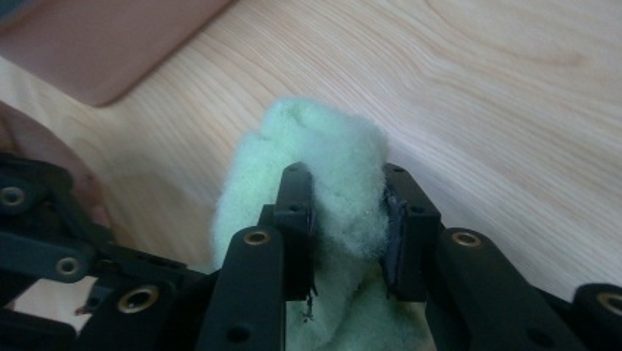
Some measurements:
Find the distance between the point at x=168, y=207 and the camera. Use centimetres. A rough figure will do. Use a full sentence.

The point at x=168, y=207 has a depth from the camera of 18 centimetres.

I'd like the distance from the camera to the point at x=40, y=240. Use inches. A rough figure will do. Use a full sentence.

The point at x=40, y=240 has a depth from the camera of 3 inches.

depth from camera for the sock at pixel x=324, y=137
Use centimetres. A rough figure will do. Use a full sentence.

In camera coordinates, the sock at pixel x=324, y=137 has a depth of 9 centimetres.

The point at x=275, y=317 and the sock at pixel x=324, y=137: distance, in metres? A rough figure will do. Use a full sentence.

The sock at pixel x=324, y=137 lies at a distance from the point at x=275, y=317 of about 0.05 metres.

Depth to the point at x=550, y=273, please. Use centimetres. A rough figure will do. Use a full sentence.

The point at x=550, y=273 sits 11 centimetres from the camera.

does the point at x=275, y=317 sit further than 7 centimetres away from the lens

Nope

